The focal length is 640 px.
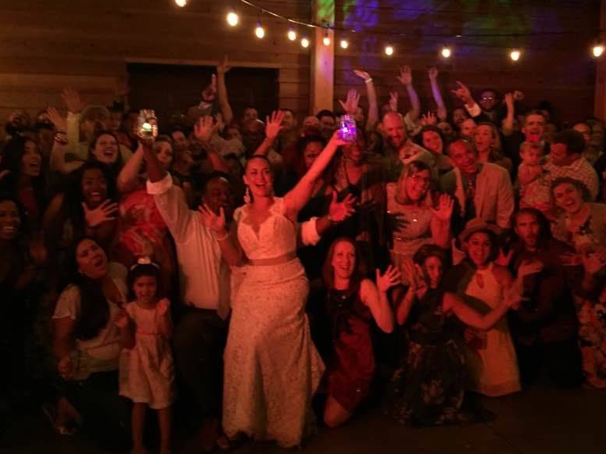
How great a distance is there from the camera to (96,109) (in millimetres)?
5687

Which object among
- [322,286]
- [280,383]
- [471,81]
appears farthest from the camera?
[471,81]

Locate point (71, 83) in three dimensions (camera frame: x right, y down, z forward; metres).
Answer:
(-2.79, -1.73, 7.76)

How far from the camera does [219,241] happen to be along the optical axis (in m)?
3.83

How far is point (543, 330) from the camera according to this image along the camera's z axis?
4.80 metres

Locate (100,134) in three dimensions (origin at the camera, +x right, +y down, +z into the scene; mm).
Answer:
(-1476, -672, 4685)

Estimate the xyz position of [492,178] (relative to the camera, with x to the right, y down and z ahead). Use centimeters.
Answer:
(155, -40, 526)

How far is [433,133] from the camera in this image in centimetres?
589

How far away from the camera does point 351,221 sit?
4855 mm

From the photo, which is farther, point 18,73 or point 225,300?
point 18,73

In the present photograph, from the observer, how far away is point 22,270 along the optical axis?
4.28m

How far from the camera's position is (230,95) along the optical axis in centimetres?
849

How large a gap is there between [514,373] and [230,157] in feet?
9.91

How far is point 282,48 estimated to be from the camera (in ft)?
27.6

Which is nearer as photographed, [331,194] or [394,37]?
[331,194]

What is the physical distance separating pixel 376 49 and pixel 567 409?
18.7 ft

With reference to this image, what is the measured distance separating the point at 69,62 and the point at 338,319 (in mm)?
5326

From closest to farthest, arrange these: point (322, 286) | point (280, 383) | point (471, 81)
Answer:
point (280, 383) < point (322, 286) < point (471, 81)

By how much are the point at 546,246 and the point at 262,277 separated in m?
2.30

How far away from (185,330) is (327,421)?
1.08 meters

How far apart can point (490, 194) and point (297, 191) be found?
85.5 inches

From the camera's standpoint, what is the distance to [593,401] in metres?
4.49

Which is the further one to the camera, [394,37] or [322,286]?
[394,37]
